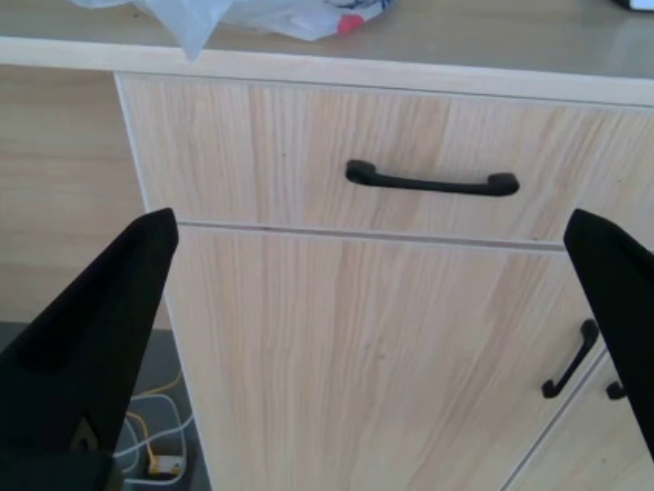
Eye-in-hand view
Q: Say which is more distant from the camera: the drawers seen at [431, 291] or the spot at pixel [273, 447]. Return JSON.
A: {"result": "spot at pixel [273, 447]"}
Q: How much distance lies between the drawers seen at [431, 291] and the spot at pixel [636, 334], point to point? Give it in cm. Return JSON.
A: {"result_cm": 35.8}
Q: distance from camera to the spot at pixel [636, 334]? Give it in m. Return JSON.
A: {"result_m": 0.096}
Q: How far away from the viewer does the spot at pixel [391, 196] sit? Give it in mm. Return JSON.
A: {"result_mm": 395}
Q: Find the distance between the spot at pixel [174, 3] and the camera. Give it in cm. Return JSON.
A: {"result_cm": 27.2}
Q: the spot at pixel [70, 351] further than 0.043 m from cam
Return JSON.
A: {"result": true}
